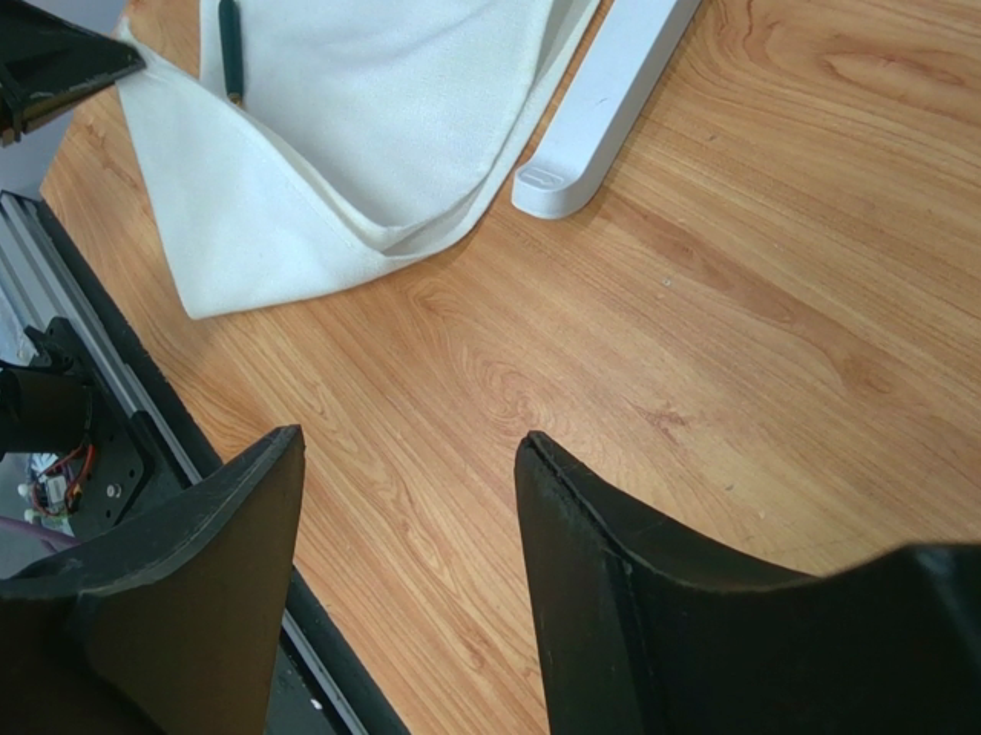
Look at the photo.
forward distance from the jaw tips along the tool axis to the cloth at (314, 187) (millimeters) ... 230
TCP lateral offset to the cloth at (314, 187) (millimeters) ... left 52
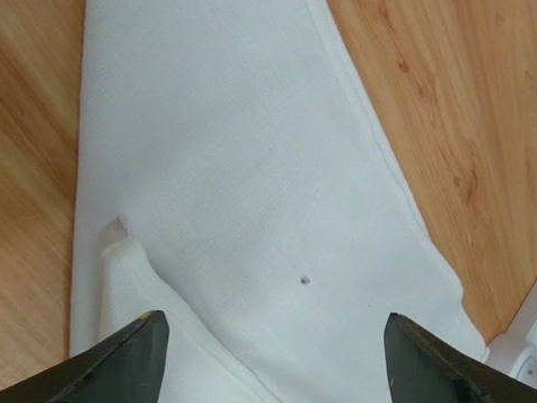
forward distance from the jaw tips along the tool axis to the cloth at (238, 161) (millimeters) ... 101
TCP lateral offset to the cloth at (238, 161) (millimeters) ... left 19
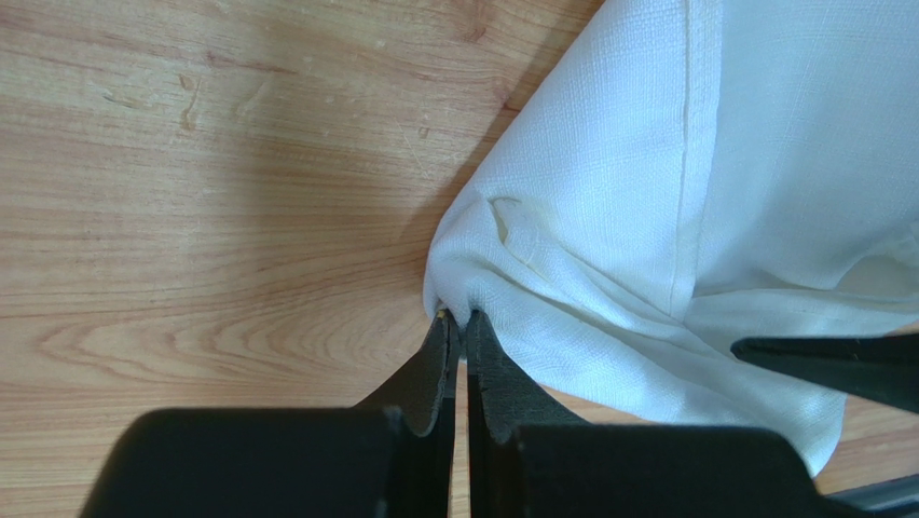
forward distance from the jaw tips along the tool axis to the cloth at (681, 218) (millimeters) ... 44
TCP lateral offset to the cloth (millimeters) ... right 81
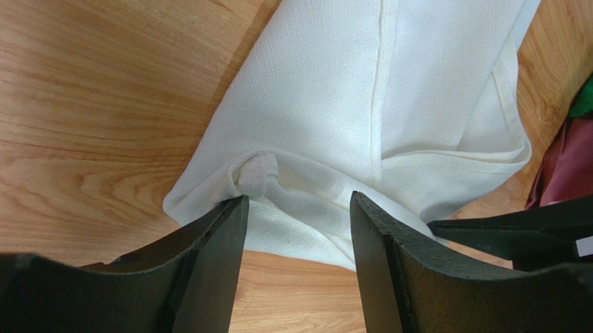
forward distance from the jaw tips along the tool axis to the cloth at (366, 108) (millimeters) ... 54
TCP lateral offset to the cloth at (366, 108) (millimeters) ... right 37
